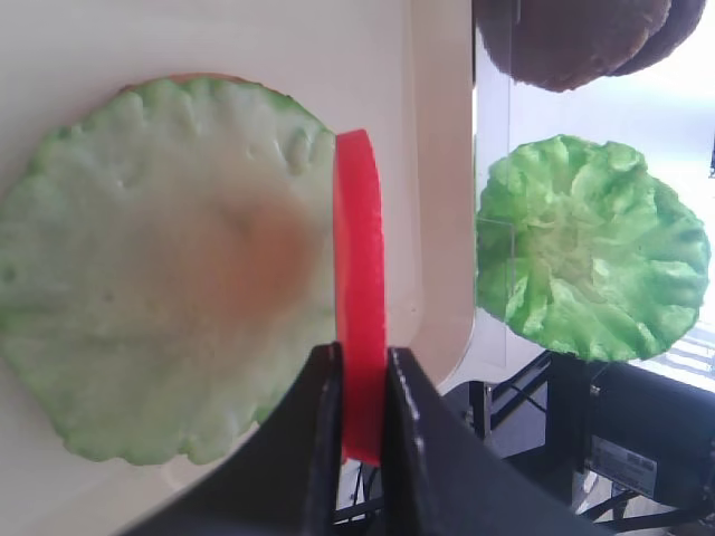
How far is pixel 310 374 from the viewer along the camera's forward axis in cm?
10.1

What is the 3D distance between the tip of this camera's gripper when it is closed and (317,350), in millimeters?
13

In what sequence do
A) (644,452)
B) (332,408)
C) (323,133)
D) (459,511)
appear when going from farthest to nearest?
(644,452) → (323,133) → (332,408) → (459,511)

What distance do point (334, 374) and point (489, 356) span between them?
0.822 feet

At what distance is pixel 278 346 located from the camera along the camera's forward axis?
0.599ft

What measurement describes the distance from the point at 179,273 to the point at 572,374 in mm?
369

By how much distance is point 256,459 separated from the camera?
74 millimetres

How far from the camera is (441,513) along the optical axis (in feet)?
0.202

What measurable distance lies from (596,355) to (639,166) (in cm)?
10.3

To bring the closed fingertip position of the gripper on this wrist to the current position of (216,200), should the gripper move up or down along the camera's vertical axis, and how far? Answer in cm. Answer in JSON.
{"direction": "up", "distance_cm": 4.0}

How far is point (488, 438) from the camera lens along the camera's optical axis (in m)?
1.676

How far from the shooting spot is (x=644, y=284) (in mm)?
258

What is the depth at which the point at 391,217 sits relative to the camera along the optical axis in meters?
0.243

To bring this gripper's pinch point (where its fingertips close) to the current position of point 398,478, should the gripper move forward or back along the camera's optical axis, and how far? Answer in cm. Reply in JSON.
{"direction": "back", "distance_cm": 3.3}

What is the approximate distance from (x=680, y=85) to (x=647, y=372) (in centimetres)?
24.4

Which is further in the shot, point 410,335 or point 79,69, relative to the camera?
point 410,335

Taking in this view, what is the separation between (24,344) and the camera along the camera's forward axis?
133 mm

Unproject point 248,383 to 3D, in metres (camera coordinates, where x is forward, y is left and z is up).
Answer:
(0.178, 0.036, -0.045)

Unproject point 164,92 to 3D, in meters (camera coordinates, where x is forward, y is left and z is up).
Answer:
(0.142, 0.050, 0.039)

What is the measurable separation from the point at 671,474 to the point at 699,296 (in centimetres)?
23.6

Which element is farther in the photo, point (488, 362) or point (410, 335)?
point (488, 362)

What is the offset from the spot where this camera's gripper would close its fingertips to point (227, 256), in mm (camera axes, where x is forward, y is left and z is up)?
(40, 40, 24)

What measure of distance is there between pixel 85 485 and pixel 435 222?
16.9 centimetres

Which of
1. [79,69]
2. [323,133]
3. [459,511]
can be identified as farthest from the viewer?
[323,133]

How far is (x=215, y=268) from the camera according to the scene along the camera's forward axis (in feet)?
0.522

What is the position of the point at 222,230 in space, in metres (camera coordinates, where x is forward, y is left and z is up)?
(0.158, 0.039, 0.004)

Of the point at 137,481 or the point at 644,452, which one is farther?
the point at 644,452
